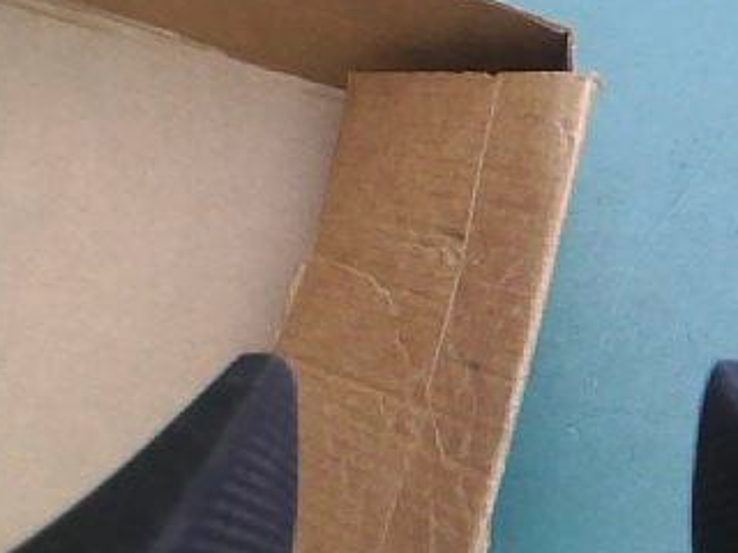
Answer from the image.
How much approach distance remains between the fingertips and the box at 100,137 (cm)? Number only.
23.6

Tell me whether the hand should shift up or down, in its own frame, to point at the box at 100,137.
down

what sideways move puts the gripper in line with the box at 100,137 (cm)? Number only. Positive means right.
-12.4

